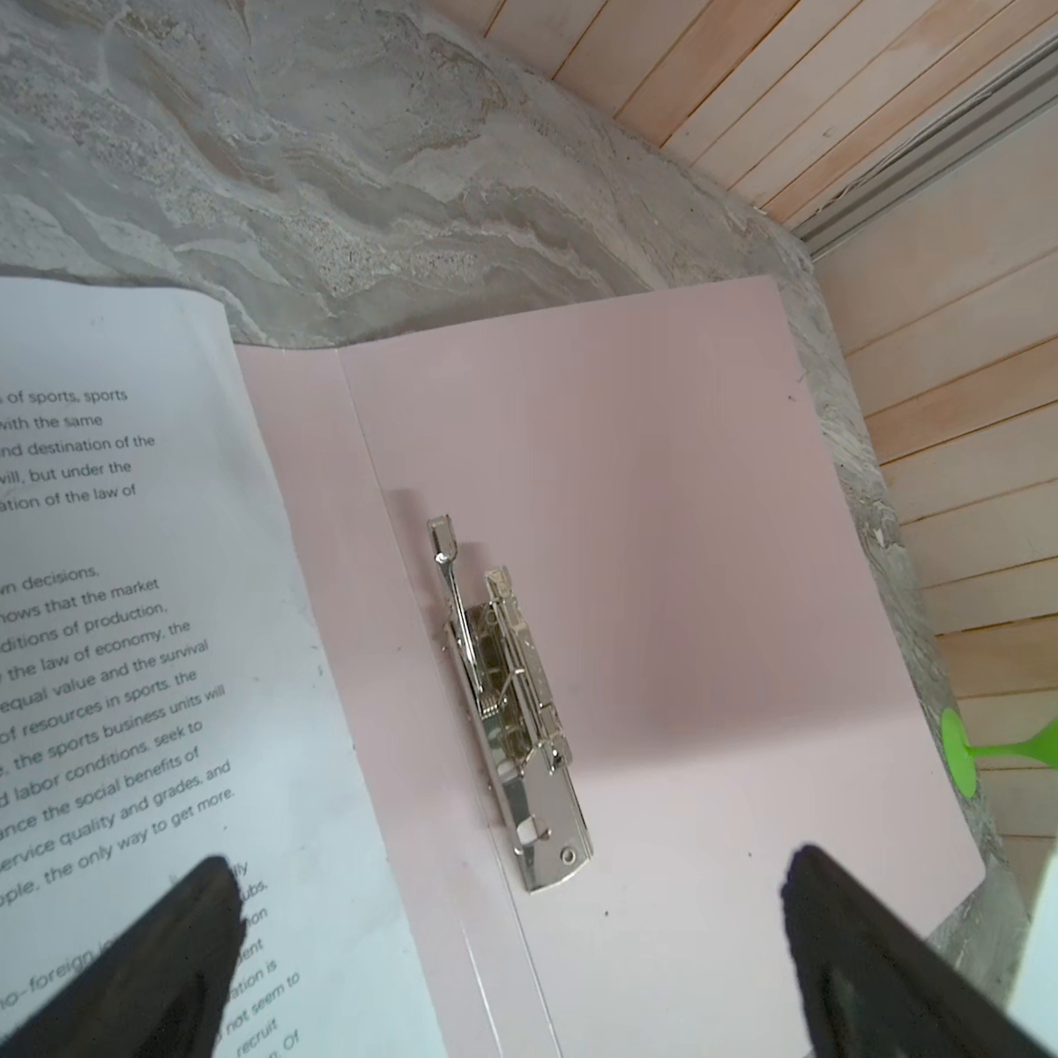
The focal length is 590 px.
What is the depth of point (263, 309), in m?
0.213
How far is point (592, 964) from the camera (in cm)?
22.0
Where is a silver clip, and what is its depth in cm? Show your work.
Pixel: (524, 743)
Opposite edges: (470, 709), (548, 685)
Size in pixels = sqrt((548 - 470)**2 + (709 - 685)**2) = 82 px
Physical size ~ 3.1 cm
Distance = focal length * physical size / size in pixels = 590 * 3.1 / 82 = 22.3 cm
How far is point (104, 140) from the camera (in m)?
0.192
